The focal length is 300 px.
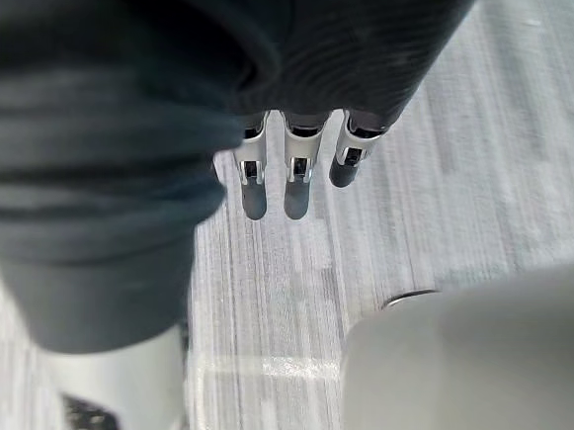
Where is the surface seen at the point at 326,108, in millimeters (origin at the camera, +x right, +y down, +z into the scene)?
(11, -31, 90)

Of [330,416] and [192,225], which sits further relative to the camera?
[330,416]

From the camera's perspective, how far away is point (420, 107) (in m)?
0.581

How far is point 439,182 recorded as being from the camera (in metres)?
0.546

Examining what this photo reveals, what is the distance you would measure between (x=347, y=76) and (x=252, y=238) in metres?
0.666

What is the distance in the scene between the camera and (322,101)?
0.086 metres

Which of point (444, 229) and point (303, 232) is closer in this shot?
point (444, 229)

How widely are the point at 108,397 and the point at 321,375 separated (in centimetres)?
63.0

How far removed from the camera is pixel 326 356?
0.599 m

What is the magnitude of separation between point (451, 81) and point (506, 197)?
0.230 meters

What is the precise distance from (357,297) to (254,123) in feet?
1.747

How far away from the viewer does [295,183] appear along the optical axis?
173 millimetres

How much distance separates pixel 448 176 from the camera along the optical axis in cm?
54.1

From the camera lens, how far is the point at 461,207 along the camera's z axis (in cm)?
52.4

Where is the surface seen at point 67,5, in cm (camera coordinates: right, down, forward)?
(-2.7, -2.6, 3.7)

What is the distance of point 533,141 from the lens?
0.498 m

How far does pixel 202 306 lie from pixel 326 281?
1.213ft

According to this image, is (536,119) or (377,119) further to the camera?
(536,119)

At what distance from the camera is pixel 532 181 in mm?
491

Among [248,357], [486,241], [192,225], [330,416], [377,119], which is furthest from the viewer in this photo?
[248,357]

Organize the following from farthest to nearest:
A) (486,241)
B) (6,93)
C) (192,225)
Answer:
(486,241) → (192,225) → (6,93)

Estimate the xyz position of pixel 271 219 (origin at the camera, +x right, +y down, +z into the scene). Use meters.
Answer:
(-0.038, 0.013, 0.709)
